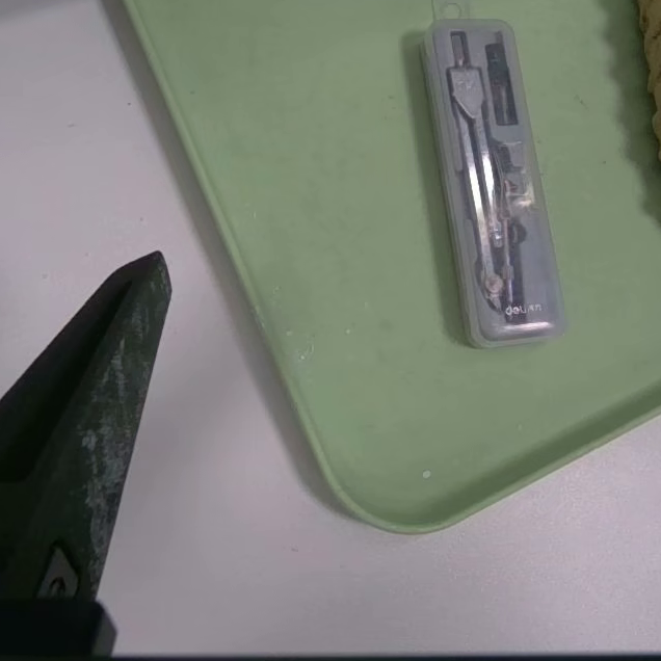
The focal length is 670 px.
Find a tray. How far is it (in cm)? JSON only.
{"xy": [279, 4], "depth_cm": 25.4}
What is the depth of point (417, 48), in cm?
26.3
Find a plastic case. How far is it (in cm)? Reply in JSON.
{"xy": [473, 72], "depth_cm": 25.1}
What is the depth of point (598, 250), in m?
0.264
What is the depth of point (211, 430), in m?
0.224
